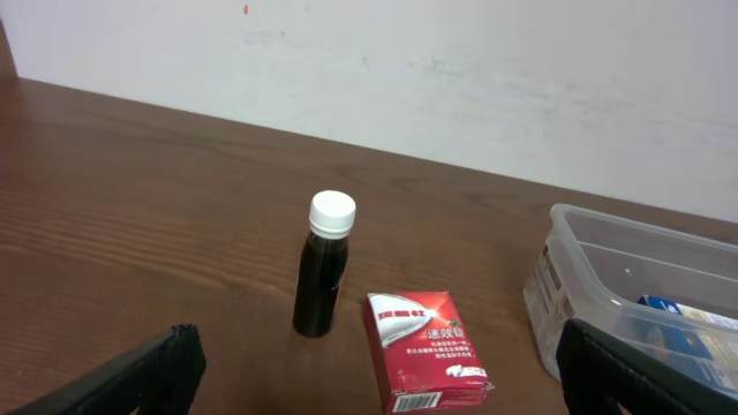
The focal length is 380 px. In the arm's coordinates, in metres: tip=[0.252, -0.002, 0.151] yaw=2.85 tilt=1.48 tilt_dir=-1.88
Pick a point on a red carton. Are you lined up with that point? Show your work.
Red carton: at (431, 375)
Spot straight below the gripper: below the image
Error right in the image ≈ 0.070 m
Error up in the image ≈ 0.087 m
Image right, in the arm's axes = (cos(yaw), sin(yaw)) = (cos(2.85), sin(2.85)) = (-0.958, 0.287)
Image up, in the arm's axes = (-sin(yaw), cos(yaw)) = (-0.287, -0.958)
Move = error right * image right + error up * image up = 0.070 * (-0.958, 0.287) + 0.087 * (-0.287, -0.958) = (-0.092, -0.063) m
New position = tip + move = (0.252, -0.002) + (-0.092, -0.063) = (0.160, -0.065) m
Distance to move = sqrt((-0.092)^2 + (-0.063)^2) = 0.112 m
Lined up (within 0.02 m)? 0.112 >= 0.02, so no
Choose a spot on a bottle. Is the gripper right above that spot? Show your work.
Bottle: at (324, 258)
Spot straight below the gripper: below the image
Error right in the image ≈ -0.012 m
Error up in the image ≈ 0.131 m
Image right, in the arm's axes = (cos(yaw), sin(yaw)) = (cos(2.85), sin(2.85)) = (-0.958, 0.287)
Image up, in the arm's axes = (-sin(yaw), cos(yaw)) = (-0.287, -0.958)
Move = error right * image right + error up * image up = -0.012 * (-0.958, 0.287) + 0.131 * (-0.287, -0.958) = (-0.026, -0.129) m
New position = tip + move = (0.252, -0.002) + (-0.026, -0.129) = (0.226, -0.131) m
Distance to move = sqrt((-0.026)^2 + (-0.129)^2) = 0.132 m
Lined up (within 0.02 m)? 0.132 >= 0.02, so no
